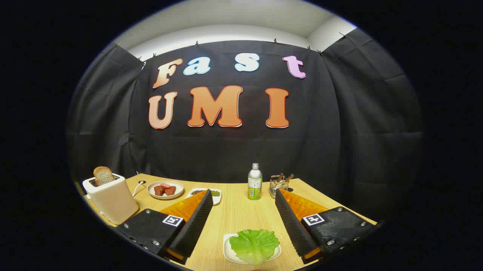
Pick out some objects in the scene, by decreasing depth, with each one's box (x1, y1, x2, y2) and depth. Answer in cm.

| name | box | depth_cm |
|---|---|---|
| orange letter sign | [148, 92, 177, 129] | 81.0 |
| orange letter sign | [266, 88, 289, 128] | 79.6 |
| orange letter sign | [188, 85, 243, 127] | 78.3 |
| orange letter sign | [153, 58, 183, 88] | 77.2 |
| pink letter sign | [283, 56, 306, 79] | 75.7 |
| wire basket | [269, 175, 289, 198] | 56.6 |
| white round plate | [147, 181, 184, 199] | 55.6 |
| green silver bottle | [248, 163, 263, 200] | 50.8 |
| brown meat piece | [154, 186, 165, 196] | 46.7 |

